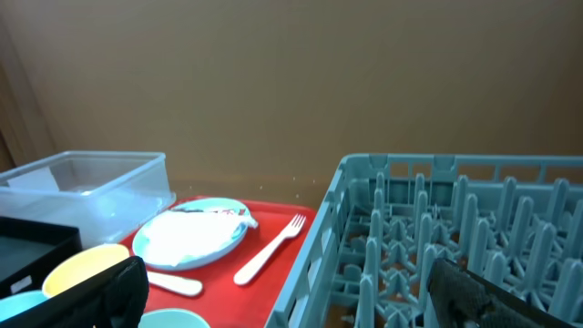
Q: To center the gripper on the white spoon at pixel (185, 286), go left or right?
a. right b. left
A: b.
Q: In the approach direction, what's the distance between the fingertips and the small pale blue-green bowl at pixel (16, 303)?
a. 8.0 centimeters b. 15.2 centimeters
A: b.
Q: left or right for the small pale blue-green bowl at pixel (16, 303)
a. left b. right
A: a.
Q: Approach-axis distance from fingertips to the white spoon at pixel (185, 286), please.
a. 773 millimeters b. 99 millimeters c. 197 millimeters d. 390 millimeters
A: c.
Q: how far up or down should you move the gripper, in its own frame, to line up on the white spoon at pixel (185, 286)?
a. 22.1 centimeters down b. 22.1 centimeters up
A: a.
